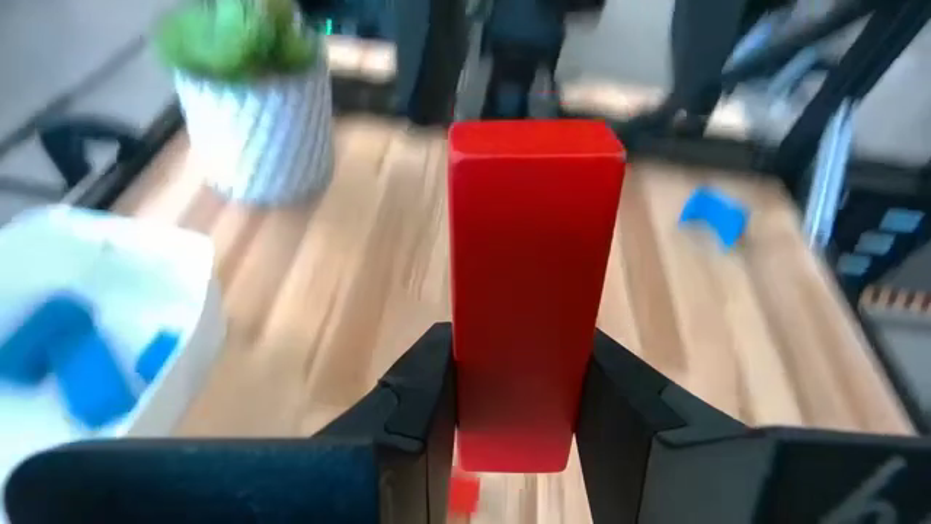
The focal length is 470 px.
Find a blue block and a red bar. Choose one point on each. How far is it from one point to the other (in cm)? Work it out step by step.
Blue block: pixel (713, 210), depth ≈ 52.0 cm
Red bar: pixel (534, 168), depth ≈ 6.5 cm
Gap in the image plane ≈ 26.7 cm
Depth gap = 52.0 - 6.5 = 45.5 cm
Distance = √(gap in the image plane² + depth gap²) = √(26.7² + 45.5²) = 52.8 cm
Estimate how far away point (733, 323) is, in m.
0.44
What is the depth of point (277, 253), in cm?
43.5
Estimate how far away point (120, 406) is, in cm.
30.9
